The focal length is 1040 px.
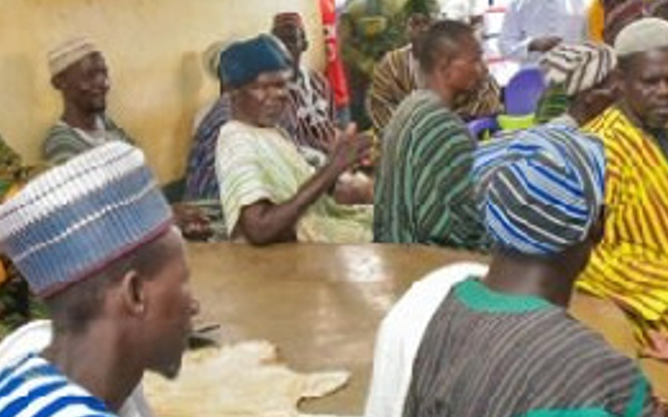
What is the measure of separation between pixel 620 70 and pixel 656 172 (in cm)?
47

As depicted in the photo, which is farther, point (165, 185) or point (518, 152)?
point (165, 185)

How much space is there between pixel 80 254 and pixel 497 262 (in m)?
0.81

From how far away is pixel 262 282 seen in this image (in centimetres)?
462

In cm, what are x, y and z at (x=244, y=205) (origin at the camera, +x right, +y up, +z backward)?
(-40, 1, -479)

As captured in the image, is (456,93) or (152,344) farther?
(456,93)

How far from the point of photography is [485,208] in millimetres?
2036

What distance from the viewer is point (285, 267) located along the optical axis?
4777mm

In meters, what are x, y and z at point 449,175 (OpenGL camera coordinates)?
(0.48, 0.14, -4.28)

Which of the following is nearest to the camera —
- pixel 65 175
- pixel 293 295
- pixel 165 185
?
pixel 65 175

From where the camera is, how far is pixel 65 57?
542 centimetres

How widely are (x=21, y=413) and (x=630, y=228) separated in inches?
115

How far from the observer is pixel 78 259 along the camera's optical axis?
1.72m

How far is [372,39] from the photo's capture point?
29.0 ft

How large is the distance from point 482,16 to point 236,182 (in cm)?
611

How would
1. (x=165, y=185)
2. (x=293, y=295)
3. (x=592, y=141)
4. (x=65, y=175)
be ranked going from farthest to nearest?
(x=165, y=185), (x=293, y=295), (x=592, y=141), (x=65, y=175)

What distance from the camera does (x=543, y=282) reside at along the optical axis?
199cm

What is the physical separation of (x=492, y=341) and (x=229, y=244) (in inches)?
136

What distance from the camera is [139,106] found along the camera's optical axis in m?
6.59

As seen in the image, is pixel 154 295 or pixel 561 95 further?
pixel 561 95

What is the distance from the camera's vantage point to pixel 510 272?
79.6 inches

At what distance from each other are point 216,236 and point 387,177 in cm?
128

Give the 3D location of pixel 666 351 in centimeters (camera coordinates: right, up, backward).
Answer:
(103, -44, -313)
